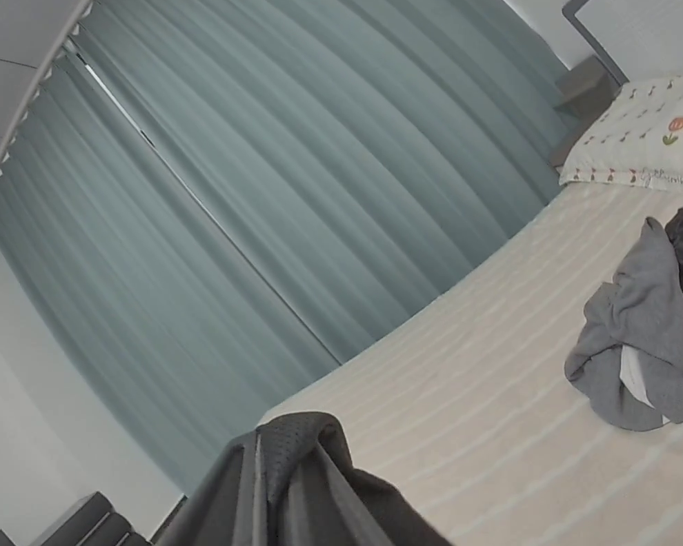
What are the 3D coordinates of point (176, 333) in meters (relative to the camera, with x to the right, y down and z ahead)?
(-0.925, 0.358, 1.883)

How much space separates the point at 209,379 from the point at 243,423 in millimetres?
328

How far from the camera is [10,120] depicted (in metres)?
1.652

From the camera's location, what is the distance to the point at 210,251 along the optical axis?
1737 millimetres

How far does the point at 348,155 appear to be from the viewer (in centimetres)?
154.5

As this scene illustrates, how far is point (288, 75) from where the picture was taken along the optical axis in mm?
1488

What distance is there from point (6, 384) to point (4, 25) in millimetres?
2279

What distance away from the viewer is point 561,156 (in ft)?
4.469

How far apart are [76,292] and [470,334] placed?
231.1cm

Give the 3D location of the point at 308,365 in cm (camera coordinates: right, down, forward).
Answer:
(-16.1, 47.4, 180.4)

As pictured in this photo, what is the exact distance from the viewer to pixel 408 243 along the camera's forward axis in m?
1.601

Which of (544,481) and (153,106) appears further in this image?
(153,106)

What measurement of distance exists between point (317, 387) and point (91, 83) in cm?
209.0

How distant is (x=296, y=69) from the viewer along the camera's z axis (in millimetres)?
1477

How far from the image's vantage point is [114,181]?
171.9cm

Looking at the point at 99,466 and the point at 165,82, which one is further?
the point at 99,466

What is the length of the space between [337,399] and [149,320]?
4.393 ft

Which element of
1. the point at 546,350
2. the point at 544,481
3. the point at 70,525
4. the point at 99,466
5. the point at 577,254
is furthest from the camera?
the point at 99,466

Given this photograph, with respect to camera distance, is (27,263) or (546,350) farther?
(27,263)

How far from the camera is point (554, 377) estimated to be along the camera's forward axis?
562 mm

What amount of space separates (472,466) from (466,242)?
1174 millimetres

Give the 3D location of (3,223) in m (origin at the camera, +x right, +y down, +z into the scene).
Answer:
(-2.542, -0.353, 1.934)

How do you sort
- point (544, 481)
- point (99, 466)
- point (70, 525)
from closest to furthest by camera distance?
point (544, 481) → point (70, 525) → point (99, 466)
